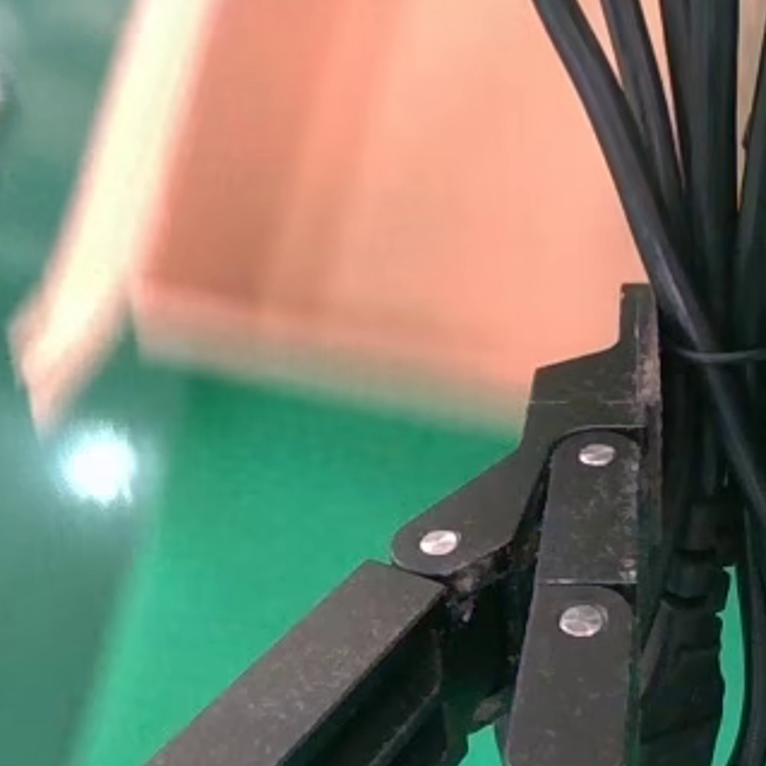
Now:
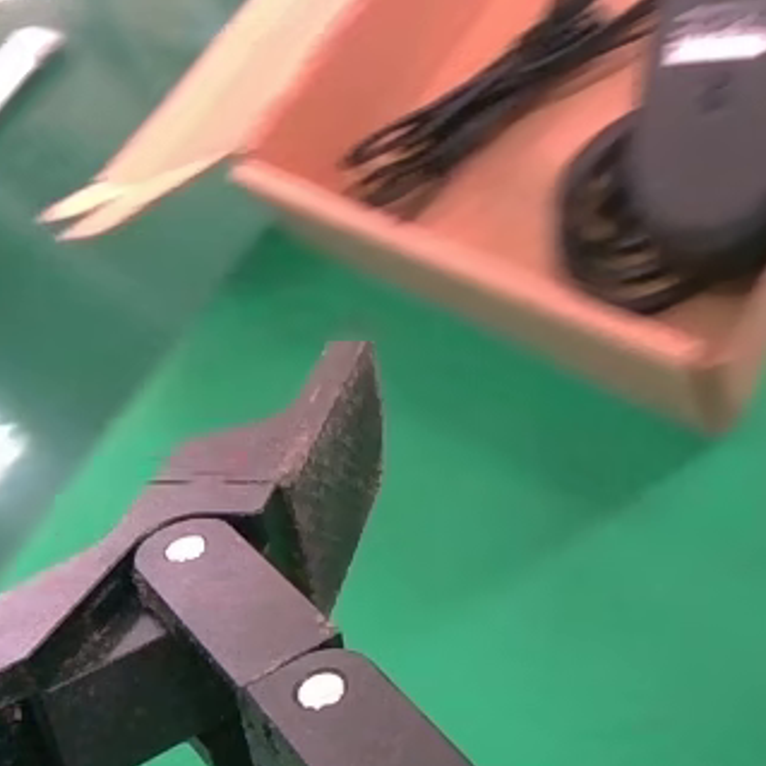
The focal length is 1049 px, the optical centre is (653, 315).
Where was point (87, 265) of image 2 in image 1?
hidden
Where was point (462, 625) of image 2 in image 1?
hidden
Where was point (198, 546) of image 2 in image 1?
on the gripper
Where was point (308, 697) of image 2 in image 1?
on the gripper
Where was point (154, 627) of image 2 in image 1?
on the gripper
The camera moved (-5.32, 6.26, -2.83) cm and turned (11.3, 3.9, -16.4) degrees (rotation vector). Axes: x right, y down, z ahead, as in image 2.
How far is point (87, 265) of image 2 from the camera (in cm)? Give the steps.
In image 1: hidden, so can't triangulate
Depth by eye ≈ 107.0 cm
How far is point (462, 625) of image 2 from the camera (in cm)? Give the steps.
In image 1: hidden, so can't triangulate
Depth by eye ≈ 31.5 cm
